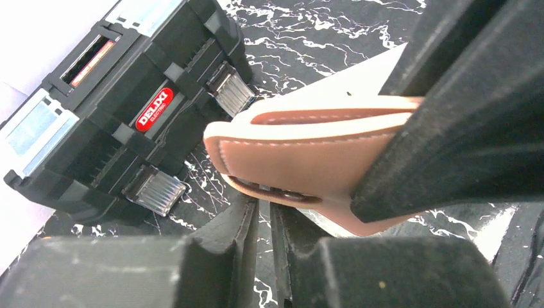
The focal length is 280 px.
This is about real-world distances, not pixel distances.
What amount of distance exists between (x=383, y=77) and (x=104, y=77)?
0.42 m

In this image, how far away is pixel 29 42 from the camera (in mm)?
455

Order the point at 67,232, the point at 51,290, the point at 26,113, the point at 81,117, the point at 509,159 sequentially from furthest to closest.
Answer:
1. the point at 67,232
2. the point at 26,113
3. the point at 81,117
4. the point at 509,159
5. the point at 51,290

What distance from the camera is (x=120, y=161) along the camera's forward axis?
1.348 ft

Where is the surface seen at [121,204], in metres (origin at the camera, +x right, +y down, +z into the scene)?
(-0.226, 0.074, 0.428)

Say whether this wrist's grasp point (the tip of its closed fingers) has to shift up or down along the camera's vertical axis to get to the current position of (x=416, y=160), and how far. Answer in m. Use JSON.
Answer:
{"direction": "up", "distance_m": 0.017}

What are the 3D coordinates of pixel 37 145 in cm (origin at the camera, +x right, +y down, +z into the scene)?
(-31.0, -1.4, 37.0)

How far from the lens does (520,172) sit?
0.07 metres

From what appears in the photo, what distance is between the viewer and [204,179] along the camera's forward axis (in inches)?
20.24

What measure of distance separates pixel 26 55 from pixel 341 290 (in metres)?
0.62

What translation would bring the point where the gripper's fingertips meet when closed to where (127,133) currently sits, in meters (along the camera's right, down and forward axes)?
(-0.200, -0.051, 0.250)

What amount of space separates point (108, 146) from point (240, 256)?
0.40 metres

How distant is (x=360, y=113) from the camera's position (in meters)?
0.07

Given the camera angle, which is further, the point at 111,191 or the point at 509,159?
the point at 111,191

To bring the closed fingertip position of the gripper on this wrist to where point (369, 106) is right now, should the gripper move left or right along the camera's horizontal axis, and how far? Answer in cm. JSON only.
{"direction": "right", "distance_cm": 2.7}

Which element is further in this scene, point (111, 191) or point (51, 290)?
point (111, 191)

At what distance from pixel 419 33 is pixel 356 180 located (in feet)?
0.13

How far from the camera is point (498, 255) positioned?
0.33 m

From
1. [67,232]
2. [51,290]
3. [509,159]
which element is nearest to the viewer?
[51,290]

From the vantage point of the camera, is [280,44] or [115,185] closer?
[115,185]

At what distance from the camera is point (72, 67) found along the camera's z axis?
0.44 meters

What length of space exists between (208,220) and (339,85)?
310 millimetres

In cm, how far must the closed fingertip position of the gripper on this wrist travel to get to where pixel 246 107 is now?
41.0

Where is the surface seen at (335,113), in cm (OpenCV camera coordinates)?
(1.6, -1.0, 6.6)

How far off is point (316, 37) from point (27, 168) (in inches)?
21.08

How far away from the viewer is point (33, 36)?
455mm

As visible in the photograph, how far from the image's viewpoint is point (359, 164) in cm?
7.3
